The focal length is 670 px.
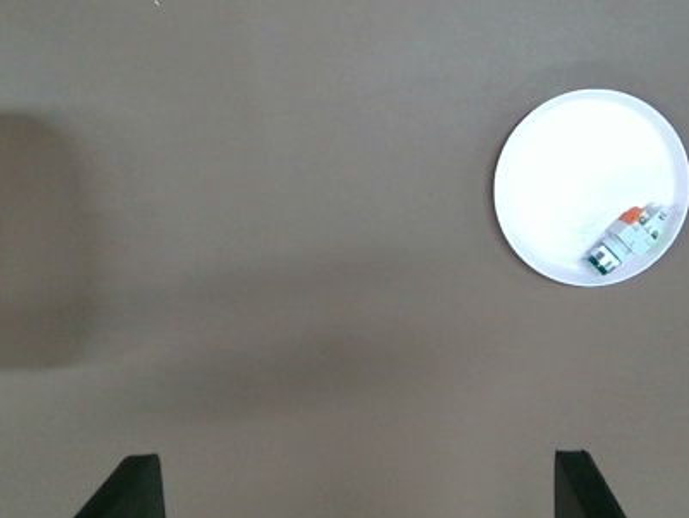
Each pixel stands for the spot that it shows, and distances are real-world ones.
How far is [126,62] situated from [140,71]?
0.60 inches

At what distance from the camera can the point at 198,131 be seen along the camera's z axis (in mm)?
643

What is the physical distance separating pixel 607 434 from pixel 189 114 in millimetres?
517

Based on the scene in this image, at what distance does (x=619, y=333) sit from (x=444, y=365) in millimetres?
176

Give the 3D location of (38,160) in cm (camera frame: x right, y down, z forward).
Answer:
(-29.4, -9.6, 66.4)

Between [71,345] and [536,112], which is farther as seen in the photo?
[71,345]

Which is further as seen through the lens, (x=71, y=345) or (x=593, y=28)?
(x=71, y=345)

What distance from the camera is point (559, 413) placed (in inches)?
25.87

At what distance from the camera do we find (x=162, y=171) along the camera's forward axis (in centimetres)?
65.4

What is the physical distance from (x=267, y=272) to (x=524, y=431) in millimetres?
302

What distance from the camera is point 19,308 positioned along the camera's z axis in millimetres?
692

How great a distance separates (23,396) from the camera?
0.708 meters

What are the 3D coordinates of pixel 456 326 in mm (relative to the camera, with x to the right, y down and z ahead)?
(111, 65, 652)

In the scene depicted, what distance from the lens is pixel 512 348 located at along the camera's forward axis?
65.0 centimetres

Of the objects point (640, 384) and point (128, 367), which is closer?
point (640, 384)

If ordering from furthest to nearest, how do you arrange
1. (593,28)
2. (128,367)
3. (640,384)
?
(128,367)
(640,384)
(593,28)

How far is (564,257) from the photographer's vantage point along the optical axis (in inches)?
24.55

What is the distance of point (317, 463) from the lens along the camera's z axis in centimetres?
69.1

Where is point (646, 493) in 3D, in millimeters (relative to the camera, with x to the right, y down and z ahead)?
(309, 239, 663)

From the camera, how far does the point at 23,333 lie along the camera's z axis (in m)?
0.696

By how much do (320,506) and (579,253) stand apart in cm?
36.7

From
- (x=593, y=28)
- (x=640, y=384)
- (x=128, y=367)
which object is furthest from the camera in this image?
(x=128, y=367)

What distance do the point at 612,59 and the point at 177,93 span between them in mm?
411
